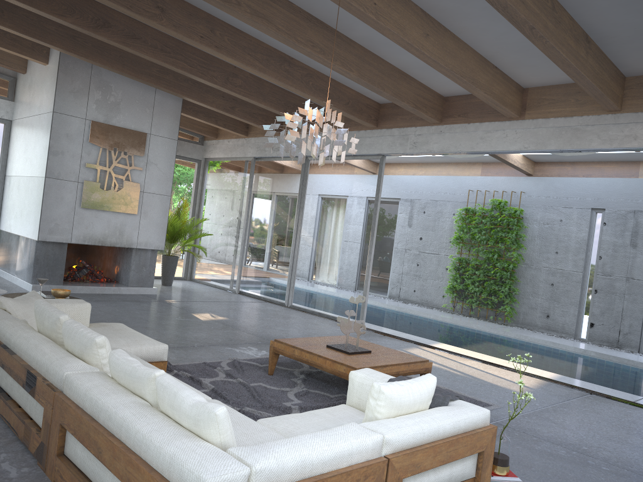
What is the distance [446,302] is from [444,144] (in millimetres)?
5575

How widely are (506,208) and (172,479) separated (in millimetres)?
10532

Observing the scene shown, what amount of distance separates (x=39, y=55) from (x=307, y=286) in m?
5.56

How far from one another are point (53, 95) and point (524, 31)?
22.0ft

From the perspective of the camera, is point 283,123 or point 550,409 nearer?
point 550,409

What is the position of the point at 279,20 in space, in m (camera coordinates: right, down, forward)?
(-0.44, -2.27, 5.72)

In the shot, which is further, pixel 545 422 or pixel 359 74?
pixel 359 74

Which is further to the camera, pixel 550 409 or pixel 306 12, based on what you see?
pixel 306 12

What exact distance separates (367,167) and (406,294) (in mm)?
5157

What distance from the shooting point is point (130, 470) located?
7.17 ft

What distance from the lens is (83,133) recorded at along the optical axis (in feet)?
27.9

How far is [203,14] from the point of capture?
643cm

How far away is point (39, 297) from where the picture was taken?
465 centimetres

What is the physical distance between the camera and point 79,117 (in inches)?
332

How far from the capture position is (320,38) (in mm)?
6134

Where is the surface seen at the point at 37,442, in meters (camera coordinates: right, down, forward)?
(-1.50, 1.06, 2.94)

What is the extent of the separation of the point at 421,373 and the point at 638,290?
659 centimetres

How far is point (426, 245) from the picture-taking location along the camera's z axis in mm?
13012

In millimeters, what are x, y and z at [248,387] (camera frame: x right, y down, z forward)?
(-617, 1236, 4696)

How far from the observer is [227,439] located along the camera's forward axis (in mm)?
2207

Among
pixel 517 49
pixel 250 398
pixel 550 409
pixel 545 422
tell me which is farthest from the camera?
pixel 517 49

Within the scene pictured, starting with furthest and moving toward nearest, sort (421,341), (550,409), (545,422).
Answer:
(421,341) > (550,409) > (545,422)

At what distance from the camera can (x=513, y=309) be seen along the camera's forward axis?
36.7ft
